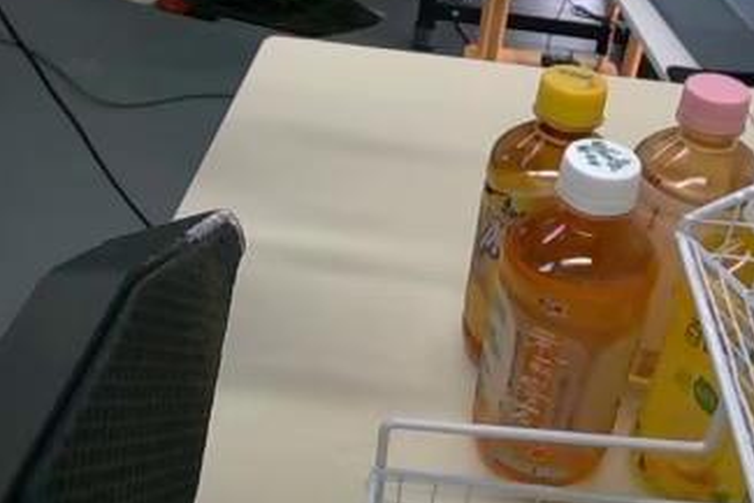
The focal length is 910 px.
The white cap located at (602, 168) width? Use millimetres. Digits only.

31

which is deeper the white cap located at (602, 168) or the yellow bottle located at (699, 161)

yellow bottle

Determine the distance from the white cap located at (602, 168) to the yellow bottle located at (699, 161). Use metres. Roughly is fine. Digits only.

0.08

